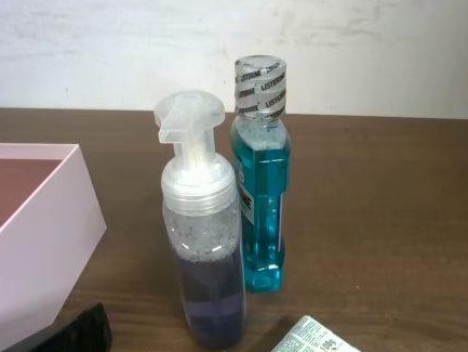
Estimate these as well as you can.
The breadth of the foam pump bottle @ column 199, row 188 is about 4.1 cm.
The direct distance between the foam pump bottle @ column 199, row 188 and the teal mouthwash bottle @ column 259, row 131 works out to 5.7 cm.
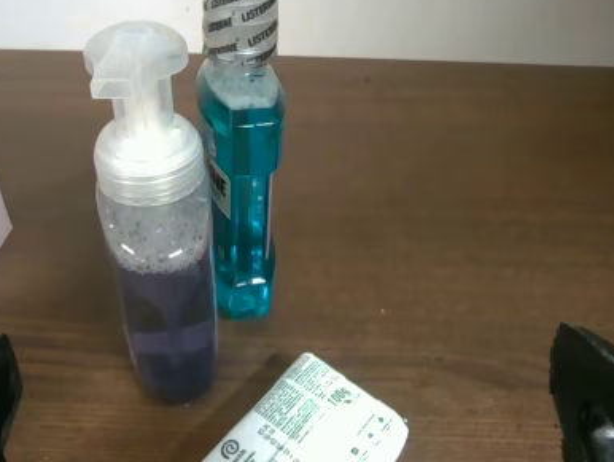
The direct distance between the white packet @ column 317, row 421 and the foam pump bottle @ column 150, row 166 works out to 12.2 cm.
